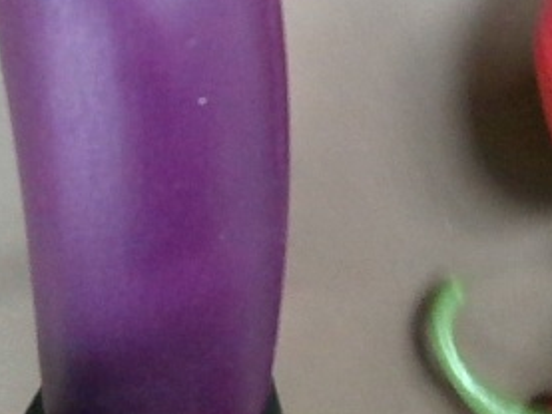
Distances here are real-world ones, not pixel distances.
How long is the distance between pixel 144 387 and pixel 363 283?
4.56 inches

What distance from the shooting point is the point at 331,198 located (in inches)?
8.27

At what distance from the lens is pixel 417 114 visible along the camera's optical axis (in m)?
0.205

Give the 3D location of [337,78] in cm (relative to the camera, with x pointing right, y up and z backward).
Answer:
(1.6, 3.3, -20.0)

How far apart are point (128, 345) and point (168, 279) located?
1.2cm

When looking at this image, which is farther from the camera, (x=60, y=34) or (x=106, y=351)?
(x=106, y=351)

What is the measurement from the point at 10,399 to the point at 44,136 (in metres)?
0.149

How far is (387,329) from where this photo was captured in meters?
0.224

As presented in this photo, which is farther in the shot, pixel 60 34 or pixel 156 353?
pixel 156 353

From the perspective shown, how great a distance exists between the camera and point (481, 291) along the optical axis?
22.4 centimetres

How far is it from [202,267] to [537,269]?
0.473ft

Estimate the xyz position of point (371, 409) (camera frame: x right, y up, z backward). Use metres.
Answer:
(0.027, -0.058, -0.232)

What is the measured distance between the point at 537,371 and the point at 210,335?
0.497 feet

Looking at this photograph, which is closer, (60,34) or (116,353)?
(60,34)

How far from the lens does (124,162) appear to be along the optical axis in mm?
96

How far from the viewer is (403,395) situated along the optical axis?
23.2 cm

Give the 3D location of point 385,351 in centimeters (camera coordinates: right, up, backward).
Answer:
(3.0, -4.1, -22.6)

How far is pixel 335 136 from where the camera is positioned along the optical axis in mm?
205

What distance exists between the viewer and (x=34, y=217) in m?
0.103

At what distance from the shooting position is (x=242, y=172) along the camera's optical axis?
0.338 feet

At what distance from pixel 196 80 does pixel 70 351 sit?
0.148 ft
